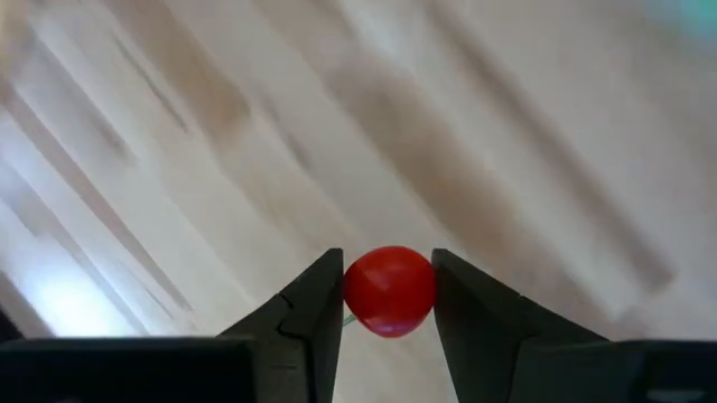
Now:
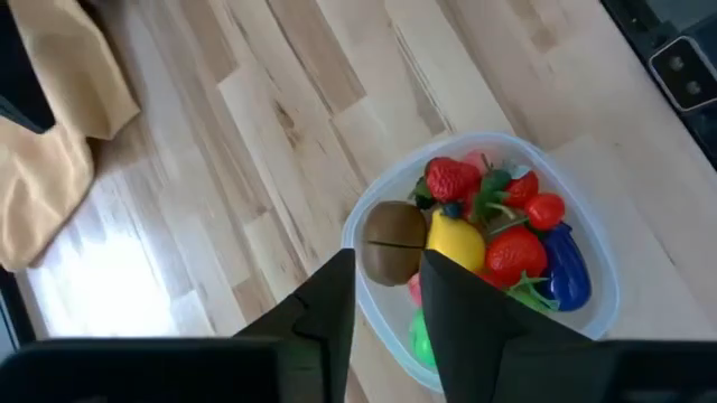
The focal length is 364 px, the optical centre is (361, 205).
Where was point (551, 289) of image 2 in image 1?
out of view
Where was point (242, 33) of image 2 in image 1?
out of view
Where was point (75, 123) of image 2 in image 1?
out of view
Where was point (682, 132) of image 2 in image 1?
out of view
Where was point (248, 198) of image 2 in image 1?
out of view
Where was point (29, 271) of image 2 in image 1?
out of view
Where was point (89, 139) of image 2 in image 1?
out of view
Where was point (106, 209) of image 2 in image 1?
[61, 30]
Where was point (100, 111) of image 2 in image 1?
out of view
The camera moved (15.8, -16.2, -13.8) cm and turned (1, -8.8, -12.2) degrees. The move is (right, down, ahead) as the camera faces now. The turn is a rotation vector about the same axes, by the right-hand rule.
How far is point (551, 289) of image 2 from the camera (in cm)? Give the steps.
Same point in image 1: out of view, so can't triangulate
Estimated depth: about 23.2 cm
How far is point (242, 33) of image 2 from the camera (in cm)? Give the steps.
Same point in image 1: out of view, so can't triangulate
Estimated depth: about 35.2 cm
